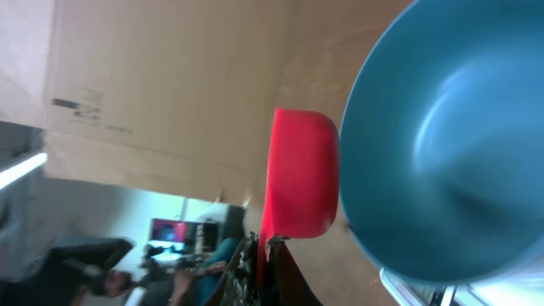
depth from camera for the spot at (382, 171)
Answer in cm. 23.1 cm
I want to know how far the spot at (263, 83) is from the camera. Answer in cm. 93.7 cm
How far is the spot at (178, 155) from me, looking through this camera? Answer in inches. 39.3 in
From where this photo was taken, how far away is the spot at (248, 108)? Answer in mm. 959 mm
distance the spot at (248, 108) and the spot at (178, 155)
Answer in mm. 307 mm
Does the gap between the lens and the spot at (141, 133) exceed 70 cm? Yes
